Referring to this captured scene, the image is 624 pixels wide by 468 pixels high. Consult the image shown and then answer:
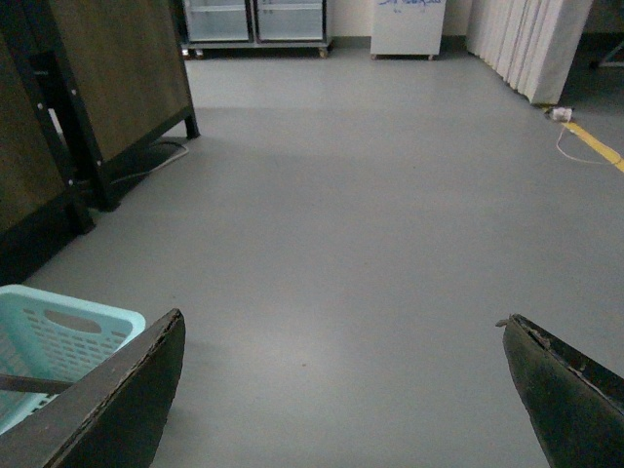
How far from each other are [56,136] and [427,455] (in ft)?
3.52

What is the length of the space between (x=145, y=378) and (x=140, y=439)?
0.042 ft

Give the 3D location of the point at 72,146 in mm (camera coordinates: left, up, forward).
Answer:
(648, 248, 1042)

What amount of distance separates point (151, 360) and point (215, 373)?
0.68 meters

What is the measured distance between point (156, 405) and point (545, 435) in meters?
0.09

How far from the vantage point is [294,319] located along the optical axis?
32.13 inches

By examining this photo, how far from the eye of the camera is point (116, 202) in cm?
121.2

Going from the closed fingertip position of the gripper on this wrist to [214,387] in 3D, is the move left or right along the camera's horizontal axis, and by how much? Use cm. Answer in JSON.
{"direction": "left", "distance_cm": 18.0}

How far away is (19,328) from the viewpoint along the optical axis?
1.916ft

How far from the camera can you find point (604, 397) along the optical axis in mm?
70

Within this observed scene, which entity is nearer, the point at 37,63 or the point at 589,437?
the point at 589,437

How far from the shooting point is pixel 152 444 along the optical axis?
83 mm

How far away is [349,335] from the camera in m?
0.78

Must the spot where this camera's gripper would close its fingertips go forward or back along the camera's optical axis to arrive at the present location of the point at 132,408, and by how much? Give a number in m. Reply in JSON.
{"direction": "back", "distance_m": 0.026}

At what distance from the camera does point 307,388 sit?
680 millimetres

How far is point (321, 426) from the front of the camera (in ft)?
2.04

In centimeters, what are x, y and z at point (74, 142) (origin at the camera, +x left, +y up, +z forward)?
(63.9, 25.7, 103.6)

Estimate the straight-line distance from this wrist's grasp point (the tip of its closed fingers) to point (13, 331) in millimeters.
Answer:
674

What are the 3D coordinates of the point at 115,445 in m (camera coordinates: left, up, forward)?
(0.036, -0.038, 0.070)

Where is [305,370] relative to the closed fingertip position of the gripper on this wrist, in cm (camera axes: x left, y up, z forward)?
(2.0, -21.8, 60.9)

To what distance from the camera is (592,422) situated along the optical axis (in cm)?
7.2

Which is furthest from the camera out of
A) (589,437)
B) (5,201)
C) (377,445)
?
(5,201)

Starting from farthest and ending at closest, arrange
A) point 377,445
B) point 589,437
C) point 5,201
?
point 5,201
point 377,445
point 589,437

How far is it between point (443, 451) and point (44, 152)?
1.06 m

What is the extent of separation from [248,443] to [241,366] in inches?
5.75

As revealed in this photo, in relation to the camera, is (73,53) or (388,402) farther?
(73,53)
